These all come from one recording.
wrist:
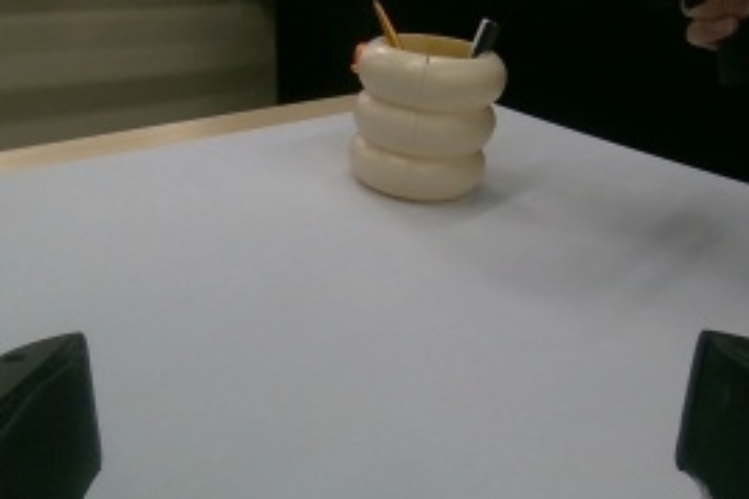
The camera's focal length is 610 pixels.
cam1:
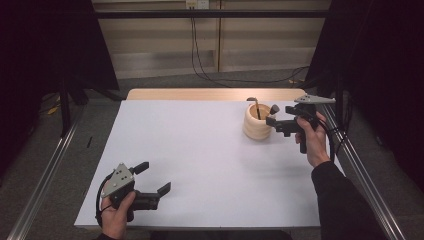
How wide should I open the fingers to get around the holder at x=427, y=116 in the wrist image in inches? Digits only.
3.9
